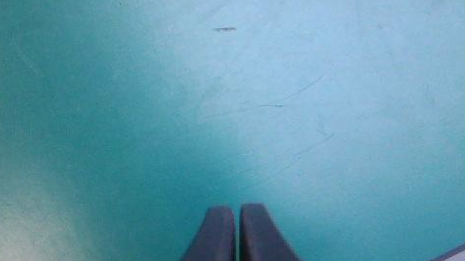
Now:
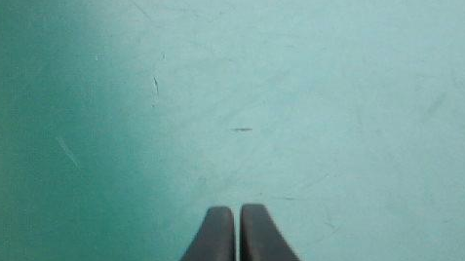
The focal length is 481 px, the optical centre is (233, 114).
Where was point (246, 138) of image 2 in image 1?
[229, 39]
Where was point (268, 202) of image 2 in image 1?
[255, 110]
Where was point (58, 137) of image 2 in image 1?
[11, 43]
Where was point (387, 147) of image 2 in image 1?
[388, 44]
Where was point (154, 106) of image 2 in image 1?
[121, 3]
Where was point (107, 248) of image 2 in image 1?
[83, 165]
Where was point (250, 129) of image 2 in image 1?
[233, 28]
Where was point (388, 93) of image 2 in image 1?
out of view
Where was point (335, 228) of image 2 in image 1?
[328, 135]
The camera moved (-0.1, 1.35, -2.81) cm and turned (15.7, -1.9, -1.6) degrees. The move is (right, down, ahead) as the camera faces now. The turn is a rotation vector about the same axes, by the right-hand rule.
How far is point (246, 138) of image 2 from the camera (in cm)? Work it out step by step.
Match in image 1: (229, 39)
Lens distortion: small
Corrected for the turn = (229, 39) rotated by (-15.7, 1.9, 1.6) degrees = (245, 172)
Shift in y = 172 - 138 = 34 px
Pixels from centre = 172 - 114 = 58 px
Depth = (focal length · move down - pixels from centre · move ahead) / shift = (481 · 1.35 - 58 · (-2.81)) / 34 = (649.35 - (-162.98)) / 34 = 812.33 / 34 = 23.9 cm
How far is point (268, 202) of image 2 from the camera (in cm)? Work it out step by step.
Match in image 1: (255, 110)
Lens distortion: small
Corrected for the turn = (255, 110) rotated by (-15.7, 1.9, 1.6) degrees = (270, 246)
Shift in y = 246 - 202 = 44 px
Pixels from centre = 246 - 114 = 132 px
Depth = (focal length · move down - pixels from centre · move ahead) / shift = (481 · 1.35 - 132 · (-2.81)) / 44 = (649.35 - (-370.92)) / 44 = 1020.27 / 44 = 23.2 cm
